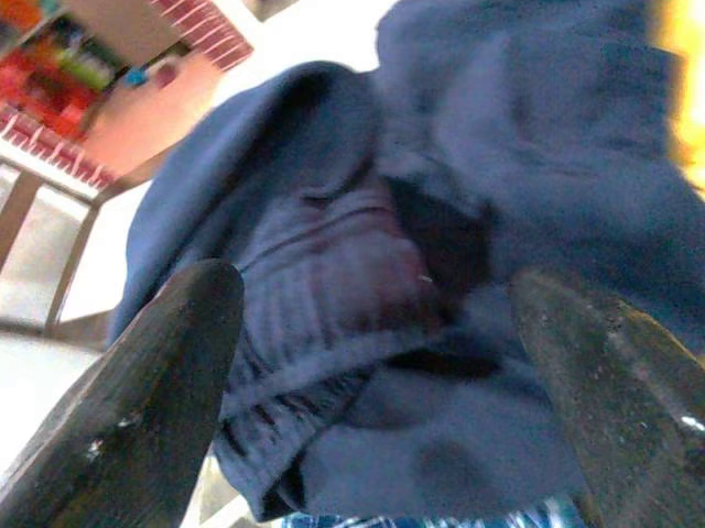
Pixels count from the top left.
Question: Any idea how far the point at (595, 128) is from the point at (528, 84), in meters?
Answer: 0.028

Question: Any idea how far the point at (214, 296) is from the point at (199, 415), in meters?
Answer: 0.021

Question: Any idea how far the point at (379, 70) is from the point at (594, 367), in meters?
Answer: 0.154

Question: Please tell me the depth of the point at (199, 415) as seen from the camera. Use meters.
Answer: 0.077

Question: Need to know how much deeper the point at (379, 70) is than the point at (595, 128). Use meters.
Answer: 0.042

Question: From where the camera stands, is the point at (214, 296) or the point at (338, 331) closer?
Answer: point at (214, 296)

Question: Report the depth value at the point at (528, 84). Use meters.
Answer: 0.157

